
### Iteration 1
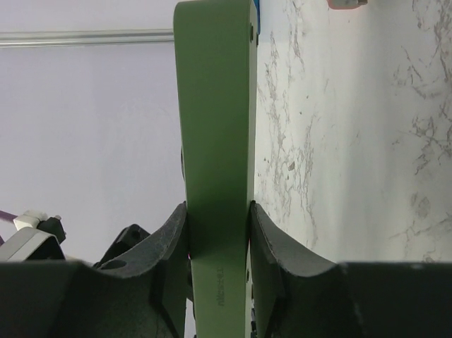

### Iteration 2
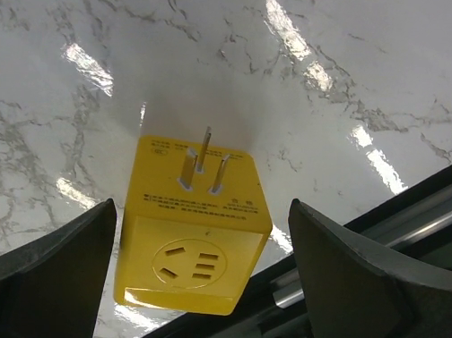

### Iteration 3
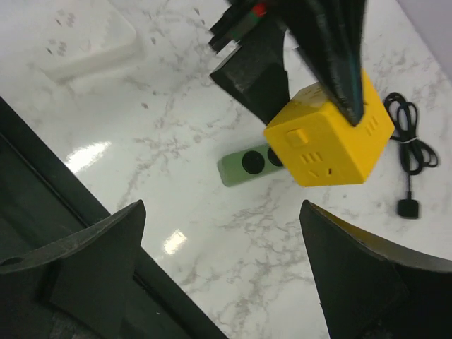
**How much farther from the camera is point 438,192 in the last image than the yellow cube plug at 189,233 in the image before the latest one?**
17.3 inches


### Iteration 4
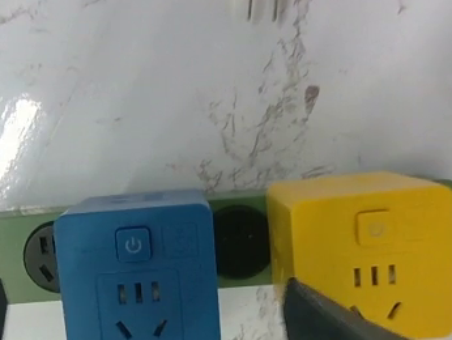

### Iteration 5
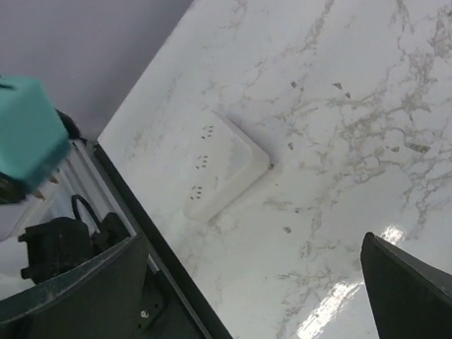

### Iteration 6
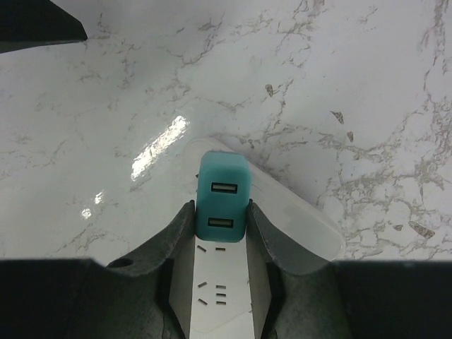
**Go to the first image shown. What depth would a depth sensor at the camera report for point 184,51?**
3.3 inches

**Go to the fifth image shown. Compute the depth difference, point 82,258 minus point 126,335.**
13.7 inches

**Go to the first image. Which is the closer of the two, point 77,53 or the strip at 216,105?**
the strip at 216,105

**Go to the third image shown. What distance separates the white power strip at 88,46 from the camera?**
14.3 inches

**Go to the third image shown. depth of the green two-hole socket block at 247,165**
16.6 inches

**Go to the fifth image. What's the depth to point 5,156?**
7.0 inches

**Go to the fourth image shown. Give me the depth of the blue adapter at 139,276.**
7.4 inches

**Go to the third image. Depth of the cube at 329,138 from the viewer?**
6.8 inches

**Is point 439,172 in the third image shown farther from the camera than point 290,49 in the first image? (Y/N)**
Y

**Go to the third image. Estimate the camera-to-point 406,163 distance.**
21.0 inches

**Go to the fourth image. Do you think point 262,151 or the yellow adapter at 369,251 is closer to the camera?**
the yellow adapter at 369,251

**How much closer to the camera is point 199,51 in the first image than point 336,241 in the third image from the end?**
4.4 inches

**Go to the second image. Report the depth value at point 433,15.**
6.2 inches

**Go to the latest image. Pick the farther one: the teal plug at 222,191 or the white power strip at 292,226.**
the white power strip

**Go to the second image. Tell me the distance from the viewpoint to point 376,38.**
6.3 inches

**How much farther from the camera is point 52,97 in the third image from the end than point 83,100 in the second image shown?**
4.3 inches

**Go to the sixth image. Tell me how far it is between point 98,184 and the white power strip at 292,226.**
6.3 inches

